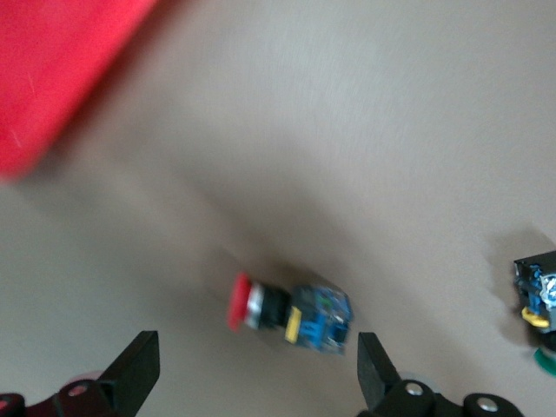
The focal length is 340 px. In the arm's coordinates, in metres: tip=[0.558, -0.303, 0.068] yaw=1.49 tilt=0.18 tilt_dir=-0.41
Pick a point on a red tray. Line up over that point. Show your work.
Red tray: pixel (58, 43)
Where the gripper would land: (268, 292)
Gap right in the image: about -0.133 m
Gap up in the image: about 0.155 m
Image right, in the arm's axes = (cos(yaw), sin(yaw)) = (cos(1.49), sin(1.49)) = (0.081, 0.997)
Image up, in the arm's axes = (-sin(yaw), cos(yaw)) = (-0.997, 0.081)
Move = gap right * image right + gap up * image up = -0.133 * (0.081, 0.997) + 0.155 * (-0.997, 0.081) = (-0.165, -0.120) m
Goal = tip + move = (0.558, -0.303) + (-0.165, -0.120) = (0.393, -0.423) m
Distance to move = sqrt((-0.165)^2 + (-0.120)^2) = 0.204 m
Lined up to begin with (within 0.02 m)? 0.204 >= 0.02, so no
